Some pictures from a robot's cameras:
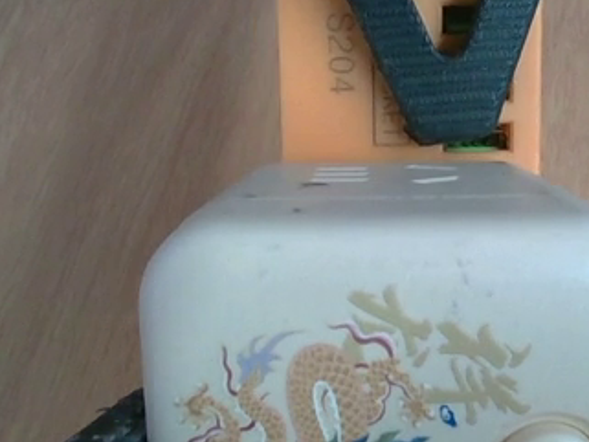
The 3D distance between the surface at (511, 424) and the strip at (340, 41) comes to 3.2 inches.
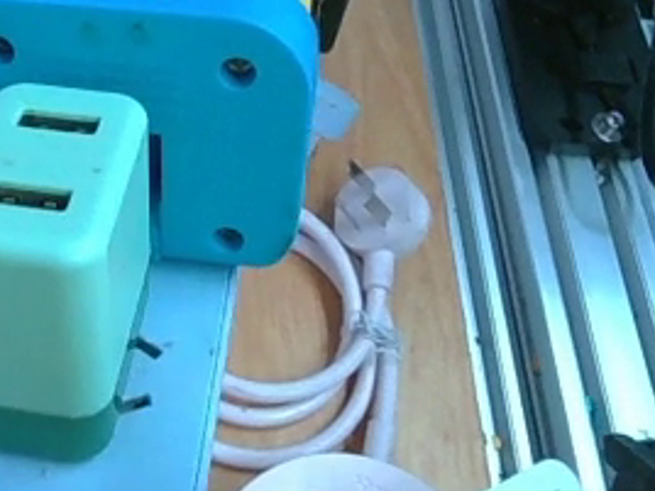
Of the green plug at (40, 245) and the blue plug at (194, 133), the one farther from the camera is the blue plug.
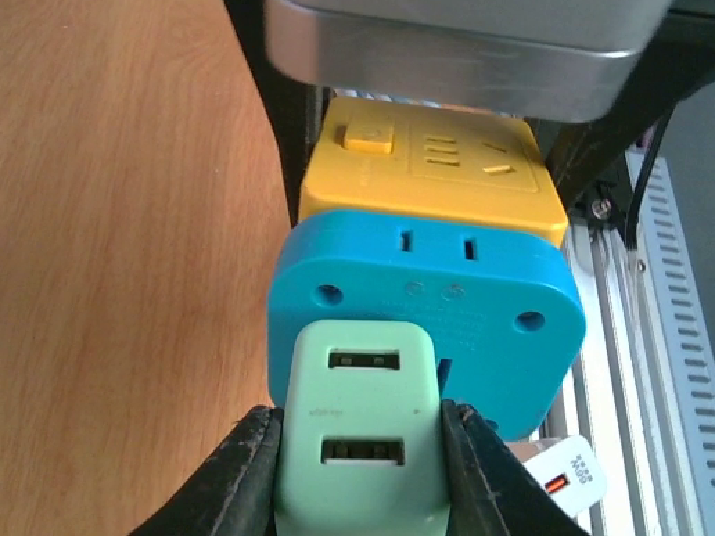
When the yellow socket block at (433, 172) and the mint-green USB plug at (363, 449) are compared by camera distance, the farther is the yellow socket block.
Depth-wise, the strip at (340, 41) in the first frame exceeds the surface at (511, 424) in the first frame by 2.3 inches.
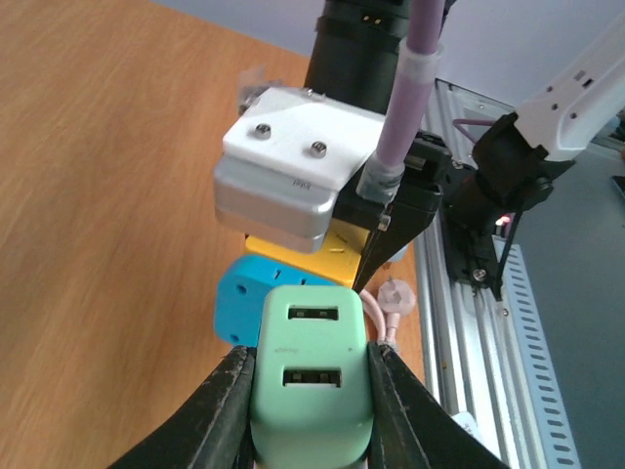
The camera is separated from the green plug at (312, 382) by 3.3 inches.
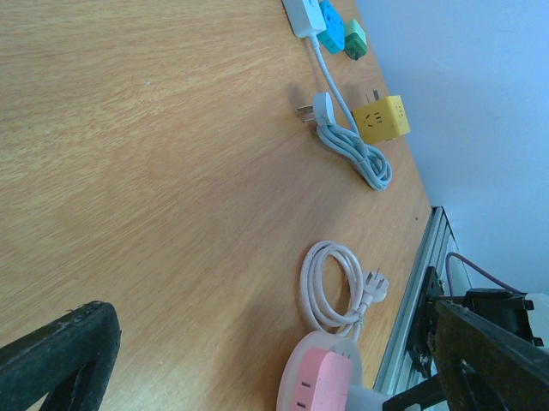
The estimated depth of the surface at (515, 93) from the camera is 23.8 inches.
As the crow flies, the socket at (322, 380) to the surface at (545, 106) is 25.6 inches.
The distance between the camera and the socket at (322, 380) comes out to 9.2 inches.
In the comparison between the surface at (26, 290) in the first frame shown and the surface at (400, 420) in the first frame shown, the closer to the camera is the surface at (400, 420) in the first frame shown.
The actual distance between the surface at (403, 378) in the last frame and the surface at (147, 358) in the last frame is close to 15.5 inches.
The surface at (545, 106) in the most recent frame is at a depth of 23.4 inches.
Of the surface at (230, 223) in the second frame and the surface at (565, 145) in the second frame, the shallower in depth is the surface at (230, 223) in the second frame.
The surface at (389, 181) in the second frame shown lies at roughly 15.3 inches from the camera.
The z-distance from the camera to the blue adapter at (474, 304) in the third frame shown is 4.1 inches.
